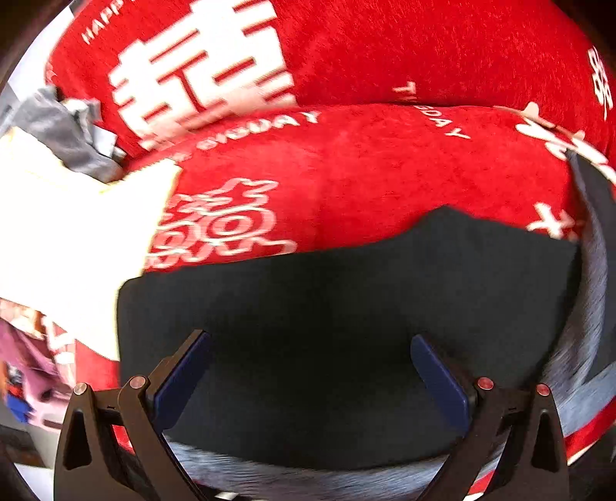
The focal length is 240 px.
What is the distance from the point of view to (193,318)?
14.4 centimetres

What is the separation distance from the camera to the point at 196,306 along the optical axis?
0.148m

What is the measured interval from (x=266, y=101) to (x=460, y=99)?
0.339 meters

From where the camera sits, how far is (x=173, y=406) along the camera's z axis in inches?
2.60

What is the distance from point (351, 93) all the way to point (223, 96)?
0.220m

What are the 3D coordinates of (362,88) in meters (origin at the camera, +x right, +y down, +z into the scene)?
(0.083, -0.279, 0.300)

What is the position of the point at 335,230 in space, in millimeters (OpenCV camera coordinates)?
(24, -31, 225)

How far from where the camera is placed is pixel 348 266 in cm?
14.7

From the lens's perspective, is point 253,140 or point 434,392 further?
point 253,140

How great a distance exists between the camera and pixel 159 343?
0.139m

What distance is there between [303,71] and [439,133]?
0.752 ft

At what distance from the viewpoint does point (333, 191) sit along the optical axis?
252 millimetres

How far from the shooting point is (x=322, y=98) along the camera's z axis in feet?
1.080

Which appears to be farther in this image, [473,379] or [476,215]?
[476,215]

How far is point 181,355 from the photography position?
8.3 cm

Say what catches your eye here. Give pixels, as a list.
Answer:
- red backrest cushion (404,46)
- crumpled grey garment (66,131)
- white cloth (73,239)

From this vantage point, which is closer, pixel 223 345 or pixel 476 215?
pixel 223 345

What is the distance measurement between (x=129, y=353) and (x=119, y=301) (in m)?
0.053
